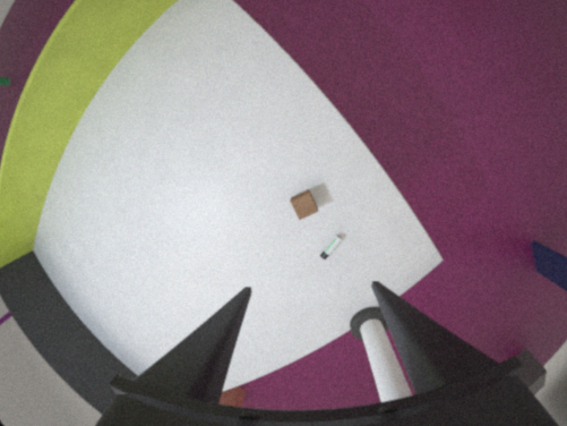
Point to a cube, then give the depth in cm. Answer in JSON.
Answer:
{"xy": [303, 204], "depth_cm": 37.9}

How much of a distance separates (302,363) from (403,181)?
4.143 ft

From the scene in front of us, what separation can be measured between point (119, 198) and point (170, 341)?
39.2cm

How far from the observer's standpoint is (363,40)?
84.1 cm

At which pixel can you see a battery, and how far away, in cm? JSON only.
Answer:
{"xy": [331, 247], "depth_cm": 41.8}

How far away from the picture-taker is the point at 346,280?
450 millimetres

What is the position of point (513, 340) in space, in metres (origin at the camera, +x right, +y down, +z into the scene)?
(2.123, 1.310, 1.285)

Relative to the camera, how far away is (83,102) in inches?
14.56

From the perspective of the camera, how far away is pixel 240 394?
4.661 ft

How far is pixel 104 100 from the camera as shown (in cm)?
38.8

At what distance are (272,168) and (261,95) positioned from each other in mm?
126

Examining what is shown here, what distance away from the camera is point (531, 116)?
804 mm

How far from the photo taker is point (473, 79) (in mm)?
818

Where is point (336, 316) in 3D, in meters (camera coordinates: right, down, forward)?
(0.109, 0.226, 0.476)

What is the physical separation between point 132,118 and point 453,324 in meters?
1.928

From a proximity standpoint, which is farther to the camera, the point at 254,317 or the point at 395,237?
the point at 254,317

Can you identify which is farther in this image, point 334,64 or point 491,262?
point 491,262

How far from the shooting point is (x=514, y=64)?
73.2cm

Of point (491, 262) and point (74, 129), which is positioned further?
point (491, 262)
